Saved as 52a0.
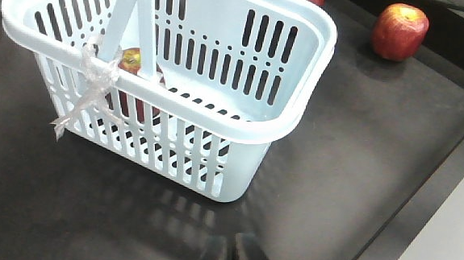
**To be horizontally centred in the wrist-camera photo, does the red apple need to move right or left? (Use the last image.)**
left

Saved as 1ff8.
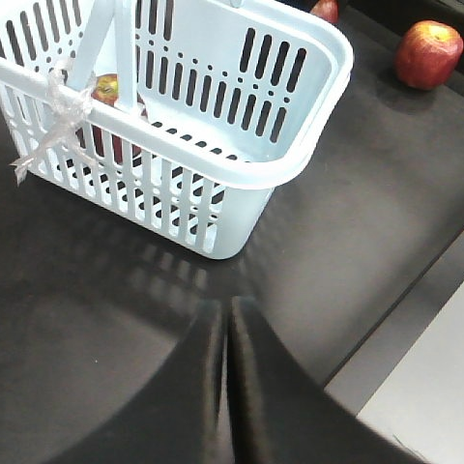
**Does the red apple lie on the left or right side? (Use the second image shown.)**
right

